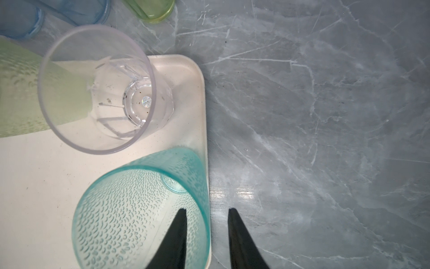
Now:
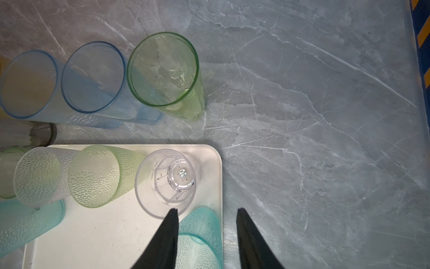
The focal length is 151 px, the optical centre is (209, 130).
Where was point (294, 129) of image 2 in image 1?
[308, 30]
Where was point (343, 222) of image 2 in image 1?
[359, 151]
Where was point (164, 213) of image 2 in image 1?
[108, 147]
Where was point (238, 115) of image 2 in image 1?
[227, 11]
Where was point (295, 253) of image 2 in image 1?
[298, 192]
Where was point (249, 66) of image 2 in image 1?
out of view
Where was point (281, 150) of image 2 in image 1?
[288, 62]
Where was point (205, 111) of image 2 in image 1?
[176, 6]
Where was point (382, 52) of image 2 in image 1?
out of view
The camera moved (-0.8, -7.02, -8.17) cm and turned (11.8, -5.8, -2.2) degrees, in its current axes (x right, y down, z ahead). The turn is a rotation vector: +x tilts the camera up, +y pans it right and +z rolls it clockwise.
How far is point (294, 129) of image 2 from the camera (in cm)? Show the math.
Same point in image 1: (308, 30)
Lens distortion: small, but non-square pixels can throw off triangulation
Depth ≈ 27.7 cm
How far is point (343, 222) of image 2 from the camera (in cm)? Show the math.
Same point in image 1: (359, 151)
Lens distortion: small, but non-square pixels can throw off triangulation
Depth ≈ 24.9 cm
